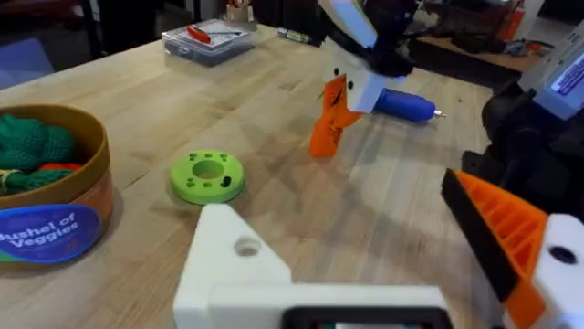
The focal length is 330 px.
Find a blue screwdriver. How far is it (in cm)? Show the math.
Pixel: (406, 105)
Edge pixels: (407, 119), (414, 95)
Size in the image = sqrt((414 - 407)^2 + (119 - 95)^2) = 25 px
True size ≈ 4.7 cm
Distance from the camera = focal length * true size / size in the image = 330 * 4.7 / 25 = 62.0 cm
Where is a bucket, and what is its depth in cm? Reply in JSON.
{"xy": [55, 206], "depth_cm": 25.3}
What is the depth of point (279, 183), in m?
0.434
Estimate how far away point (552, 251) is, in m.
0.111
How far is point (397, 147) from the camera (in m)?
0.550
